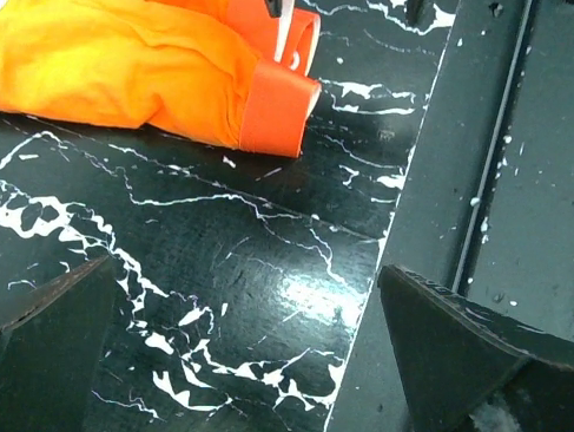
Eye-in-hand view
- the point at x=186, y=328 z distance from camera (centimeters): 22.2
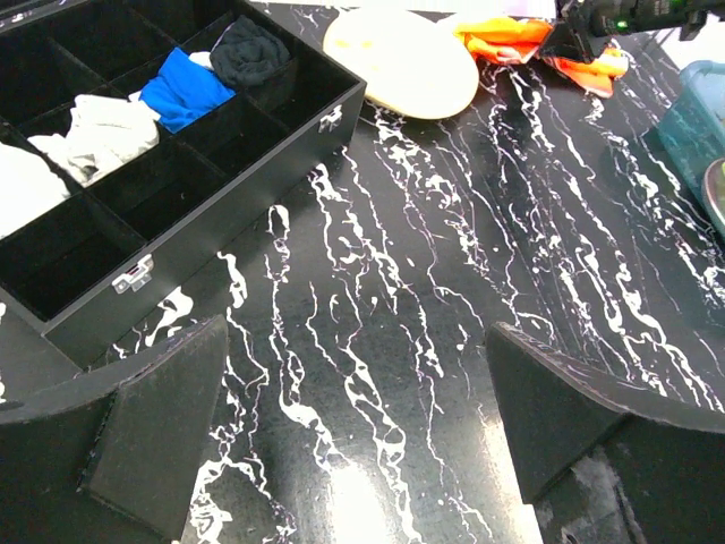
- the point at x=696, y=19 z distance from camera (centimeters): 45.8
